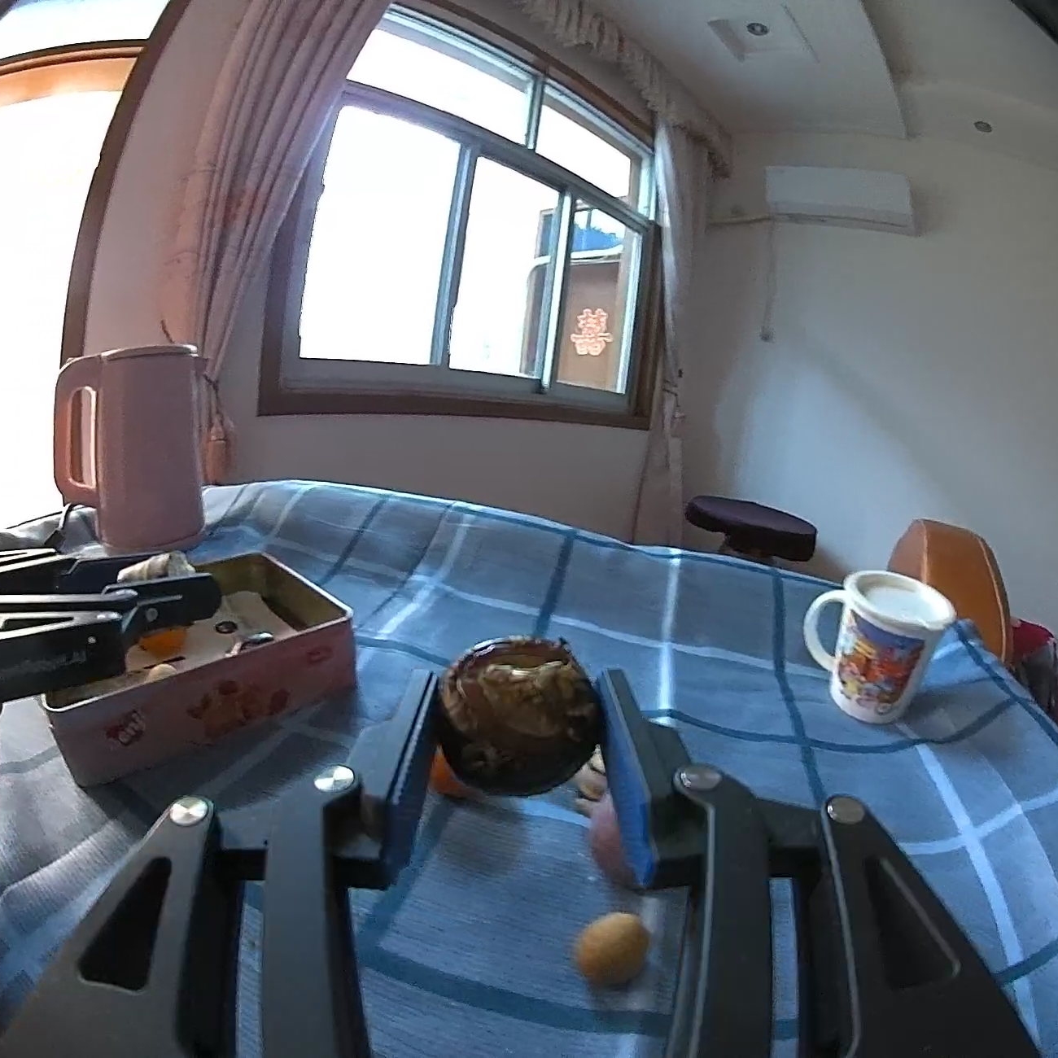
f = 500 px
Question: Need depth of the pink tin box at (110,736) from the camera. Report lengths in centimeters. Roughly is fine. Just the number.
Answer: 17

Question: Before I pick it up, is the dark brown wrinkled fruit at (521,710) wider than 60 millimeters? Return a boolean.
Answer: False

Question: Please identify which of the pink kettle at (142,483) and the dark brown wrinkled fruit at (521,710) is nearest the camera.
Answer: dark brown wrinkled fruit

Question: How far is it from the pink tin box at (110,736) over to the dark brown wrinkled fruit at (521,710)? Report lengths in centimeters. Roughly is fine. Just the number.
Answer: 22

